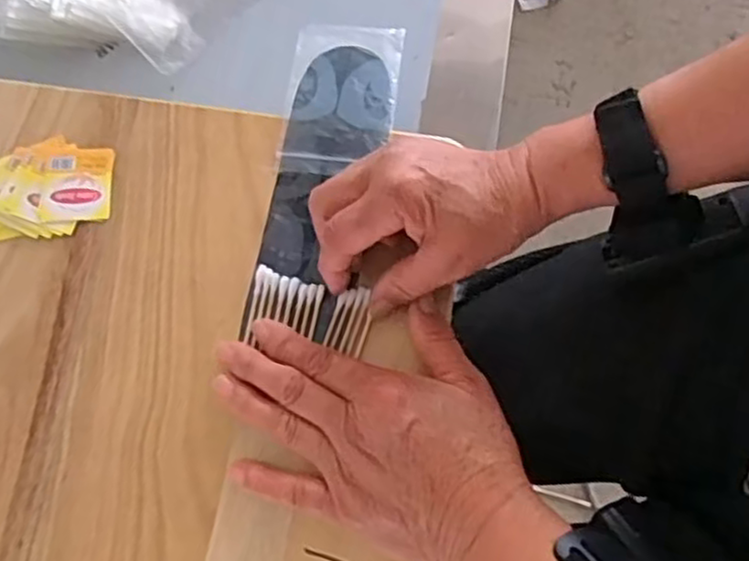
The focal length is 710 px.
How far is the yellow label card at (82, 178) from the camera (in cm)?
42.2
